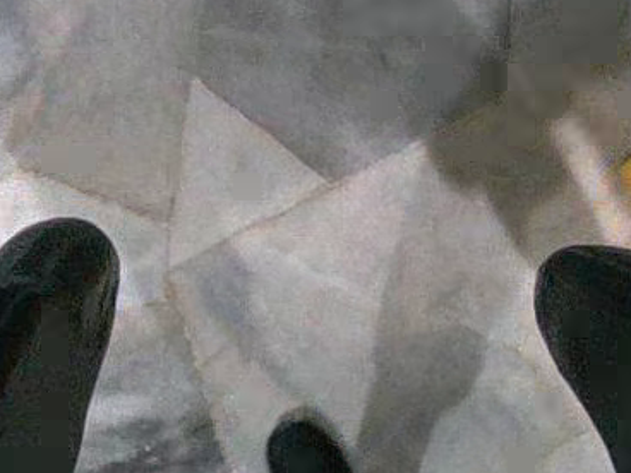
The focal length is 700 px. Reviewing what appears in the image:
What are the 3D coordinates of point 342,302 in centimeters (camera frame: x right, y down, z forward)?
(2.4, 6.3, 65.7)

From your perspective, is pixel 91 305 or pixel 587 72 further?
pixel 587 72

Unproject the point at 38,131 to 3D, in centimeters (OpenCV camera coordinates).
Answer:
(-27.3, -10.4, 66.7)

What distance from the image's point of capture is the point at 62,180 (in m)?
0.664

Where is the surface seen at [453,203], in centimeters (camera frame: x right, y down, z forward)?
(13.1, -3.2, 66.6)

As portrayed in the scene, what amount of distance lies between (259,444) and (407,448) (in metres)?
0.138

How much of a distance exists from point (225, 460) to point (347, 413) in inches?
4.77

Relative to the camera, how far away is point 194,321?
654 mm

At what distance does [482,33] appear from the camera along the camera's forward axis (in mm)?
676

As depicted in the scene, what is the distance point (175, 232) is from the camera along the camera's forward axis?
66.0 centimetres

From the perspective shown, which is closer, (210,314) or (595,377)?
(595,377)

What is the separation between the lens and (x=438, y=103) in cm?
67.2

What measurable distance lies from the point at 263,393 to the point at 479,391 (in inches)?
7.98

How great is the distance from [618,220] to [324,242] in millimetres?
281

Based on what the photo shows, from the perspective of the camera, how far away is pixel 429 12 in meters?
0.676

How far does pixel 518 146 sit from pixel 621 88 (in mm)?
117

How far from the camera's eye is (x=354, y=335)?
0.655 m

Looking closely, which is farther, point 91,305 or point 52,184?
point 52,184

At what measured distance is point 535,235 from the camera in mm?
665

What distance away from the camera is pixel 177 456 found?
64.2 cm

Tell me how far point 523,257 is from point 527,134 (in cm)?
11.9
